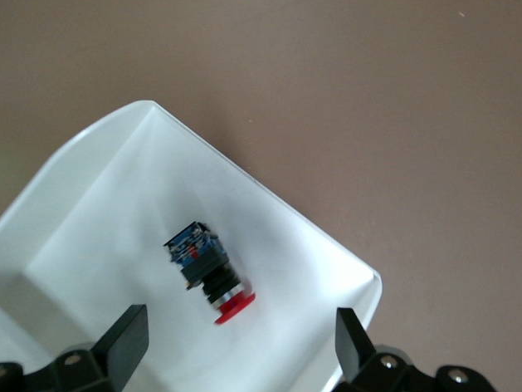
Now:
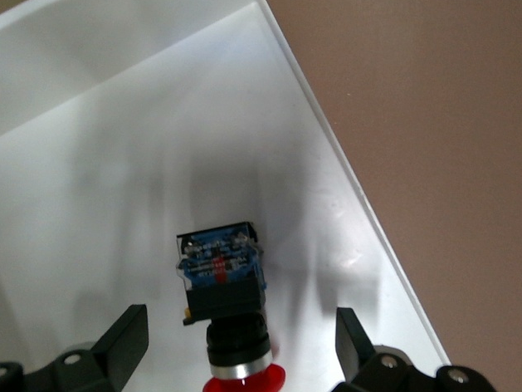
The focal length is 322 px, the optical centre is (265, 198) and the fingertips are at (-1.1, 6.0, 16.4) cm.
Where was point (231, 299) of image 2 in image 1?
[205, 263]
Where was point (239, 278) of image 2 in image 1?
[204, 251]
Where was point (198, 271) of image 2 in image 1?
[182, 257]
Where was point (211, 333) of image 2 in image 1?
[204, 287]
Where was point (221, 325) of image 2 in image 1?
[207, 280]
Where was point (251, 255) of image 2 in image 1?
[205, 236]
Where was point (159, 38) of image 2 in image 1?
[106, 155]
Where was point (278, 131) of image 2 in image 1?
[197, 168]
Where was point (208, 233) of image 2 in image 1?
[179, 236]
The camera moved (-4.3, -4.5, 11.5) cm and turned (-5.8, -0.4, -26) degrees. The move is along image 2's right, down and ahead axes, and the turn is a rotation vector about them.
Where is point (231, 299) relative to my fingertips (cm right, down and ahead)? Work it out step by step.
In image 1: (205, 263)
Lens distortion: small
With the camera's turn undone = (205, 263) rotated by (5.8, 0.4, 26) degrees = (193, 199)
Shift in y = 199 - 299 = -100 px
Pixels from centre = 199 - 198 = 1 px
Depth = (focal length * move down - pixels from centre * move ahead) / shift = (322 * (-4.5) - 1 * 11.5) / (-100) = (-1449 - 11.5) / (-100) = -1460.5 / (-100) = 14.6 cm
Right of the camera = (x - centre x) * depth / focal length = (231 - 265) * 14.6 / 322 = -1.5 cm
Down from the camera = (y - centre y) * depth / focal length = (299 - 198) * 14.6 / 322 = 4.6 cm
From the fingertips = (right, down, depth) - fingertips = (-1.5, 4.6, 14.6) - (-1.1, 6.0, 16.4) = (-0.4, -1.4, -1.8) cm
Between the fingers? maybe
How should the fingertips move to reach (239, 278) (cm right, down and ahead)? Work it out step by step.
In image 1: (204, 251)
Lens distortion: small
With the camera's turn undone = (204, 251) rotated by (5.8, 0.4, 26) degrees = (197, 188)
Shift in y = 188 - 278 = -90 px
Pixels from centre = 188 - 198 = -10 px
Depth = (focal length * move down - pixels from centre * move ahead) / shift = (322 * (-4.5) - (-10) * 11.5) / (-90) = (-1449 - (-115)) / (-90) = -1334 / (-90) = 14.8 cm
Right of the camera = (x - centre x) * depth / focal length = (239 - 265) * 14.8 / 322 = -1.2 cm
Down from the camera = (y - centre y) * depth / focal length = (278 - 198) * 14.8 / 322 = 3.7 cm
From the fingertips = (right, down, depth) - fingertips = (-1.2, 3.7, 14.8) - (-1.1, 6.0, 16.4) = (-0.1, -2.3, -1.6) cm
Between the fingers? no
